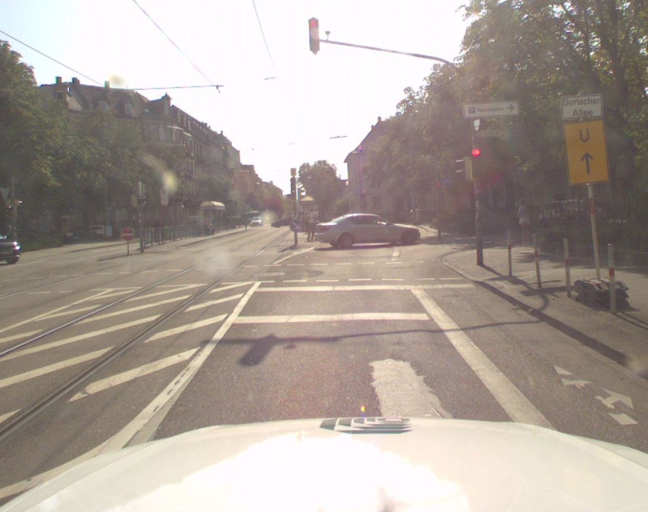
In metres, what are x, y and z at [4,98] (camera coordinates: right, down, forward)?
(-19.10, -9.46, 33.68)

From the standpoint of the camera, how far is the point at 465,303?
896cm

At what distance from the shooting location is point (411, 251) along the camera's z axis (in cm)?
2066

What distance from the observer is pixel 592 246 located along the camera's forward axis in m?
13.0

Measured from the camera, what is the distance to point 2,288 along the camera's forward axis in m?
15.3

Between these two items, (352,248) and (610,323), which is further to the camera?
(352,248)

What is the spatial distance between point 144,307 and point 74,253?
2832 cm

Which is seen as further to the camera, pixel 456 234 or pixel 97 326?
pixel 456 234

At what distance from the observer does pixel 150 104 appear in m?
79.2

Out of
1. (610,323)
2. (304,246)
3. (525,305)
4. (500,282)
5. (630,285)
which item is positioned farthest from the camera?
(304,246)

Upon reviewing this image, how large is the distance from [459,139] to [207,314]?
26.1m

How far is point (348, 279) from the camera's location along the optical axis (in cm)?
1258

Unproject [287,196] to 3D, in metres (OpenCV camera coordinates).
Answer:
(-1.73, -2.94, 27.07)

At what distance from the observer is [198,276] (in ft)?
48.7

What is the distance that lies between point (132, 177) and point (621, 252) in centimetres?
4909

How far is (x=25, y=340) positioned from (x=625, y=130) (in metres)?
10.9

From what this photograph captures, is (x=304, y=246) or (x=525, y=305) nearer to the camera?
(x=525, y=305)

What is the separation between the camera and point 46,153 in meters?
41.4

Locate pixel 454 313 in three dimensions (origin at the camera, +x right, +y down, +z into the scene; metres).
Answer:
(2.02, 0.85, 8.42)

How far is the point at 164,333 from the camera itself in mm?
7465

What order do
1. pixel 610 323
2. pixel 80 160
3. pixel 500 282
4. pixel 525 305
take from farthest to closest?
pixel 80 160 > pixel 500 282 > pixel 525 305 > pixel 610 323

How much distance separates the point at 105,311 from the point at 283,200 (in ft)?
58.3

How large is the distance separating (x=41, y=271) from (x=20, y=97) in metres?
21.1
